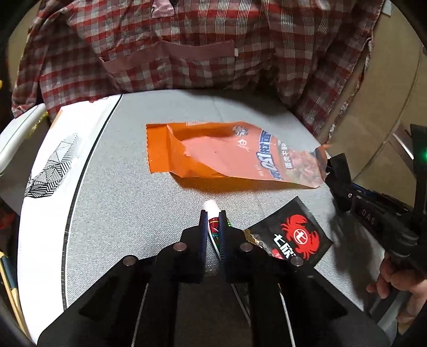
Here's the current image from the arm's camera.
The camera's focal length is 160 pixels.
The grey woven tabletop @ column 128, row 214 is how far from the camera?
134 mm
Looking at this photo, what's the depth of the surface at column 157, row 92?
310 mm
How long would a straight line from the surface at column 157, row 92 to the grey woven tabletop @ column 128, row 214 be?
280 mm
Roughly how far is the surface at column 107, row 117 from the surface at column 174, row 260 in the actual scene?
270 mm
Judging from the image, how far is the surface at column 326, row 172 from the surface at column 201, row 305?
222 mm
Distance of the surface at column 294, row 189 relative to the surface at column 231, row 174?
93 mm
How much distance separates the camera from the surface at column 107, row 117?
229 mm
